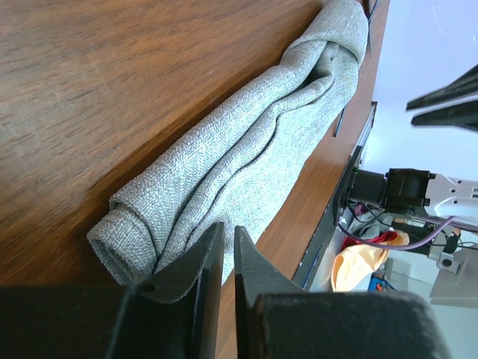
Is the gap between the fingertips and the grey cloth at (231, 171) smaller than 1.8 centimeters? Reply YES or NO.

NO

